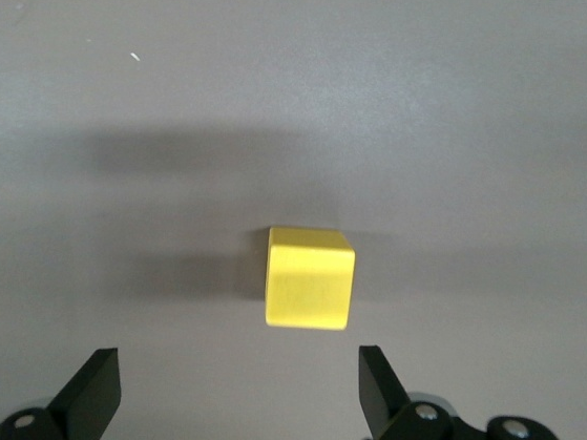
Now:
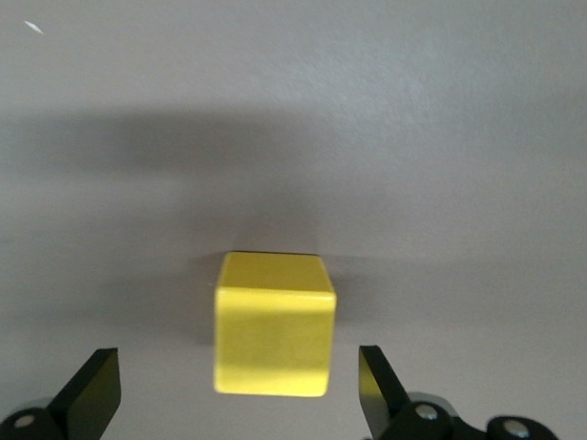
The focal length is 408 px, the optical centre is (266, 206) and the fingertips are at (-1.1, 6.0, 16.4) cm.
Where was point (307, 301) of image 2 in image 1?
[334, 257]
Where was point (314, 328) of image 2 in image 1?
[339, 277]
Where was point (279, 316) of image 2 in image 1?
[315, 267]
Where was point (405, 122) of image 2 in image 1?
[406, 131]
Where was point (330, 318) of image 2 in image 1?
[351, 271]
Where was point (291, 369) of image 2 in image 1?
[322, 307]
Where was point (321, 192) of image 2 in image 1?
[342, 183]
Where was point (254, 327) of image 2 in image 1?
[296, 274]
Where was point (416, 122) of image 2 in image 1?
[414, 131]
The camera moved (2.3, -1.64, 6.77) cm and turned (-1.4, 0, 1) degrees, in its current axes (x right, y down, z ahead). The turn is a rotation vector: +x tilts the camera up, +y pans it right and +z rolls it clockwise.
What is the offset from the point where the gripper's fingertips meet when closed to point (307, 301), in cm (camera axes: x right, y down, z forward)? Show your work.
In image 1: (334, 257)
Lens distortion: small
With the camera's turn undone = (334, 257) rotated by (1.4, 0, -1) degrees = (335, 246)
Shift in y = 246 − 301 = -55 px
Pixels from centre = 246 − 206 = 40 px
Depth = (focal length × move down − pixels from centre × move ahead) ÷ shift = (408 × (-1.64) − 40 × 6.77) ÷ (-55) = (-669.12 − 270.8) ÷ (-55) = -939.92 ÷ (-55) = 17.1 cm
Right of the camera = (x − centre x) × depth ÷ focal length = (307 − 266) × 17.1 ÷ 408 = 1.7 cm
Down from the camera = (y − centre y) × depth ÷ focal length = (301 − 206) × 17.1 ÷ 408 = 4.0 cm
Offset = (right, down, depth) − fingertips = (1.7, 4.0, 17.1) − (-1.1, 6.0, 16.4) = (2.8, -2.0, 0.7) cm
Between the fingers? no
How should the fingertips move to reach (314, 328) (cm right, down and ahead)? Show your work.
In image 1: (339, 277)
Lens distortion: small
With the camera's turn undone = (339, 277) rotated by (1.4, 0, -1) degrees = (340, 265)
Shift in y = 265 − 328 = -63 px
Pixels from centre = 265 − 206 = 59 px
Depth = (focal length × move down − pixels from centre × move ahead) ÷ shift = (408 × (-1.64) − 59 × 6.77) ÷ (-63) = (-669.12 − 399.43) ÷ (-63) = -1068.55 ÷ (-63) = 17.0 cm
Right of the camera = (x − centre x) × depth ÷ focal length = (314 − 266) × 17.0 ÷ 408 = 2.0 cm
Down from the camera = (y − centre y) × depth ÷ focal length = (328 − 206) × 17.0 ÷ 408 = 5.1 cm
Offset = (right, down, depth) − fingertips = (2.0, 5.1, 17.0) − (-1.1, 6.0, 16.4) = (3.1, -0.9, 0.6) cm
Between the fingers? maybe
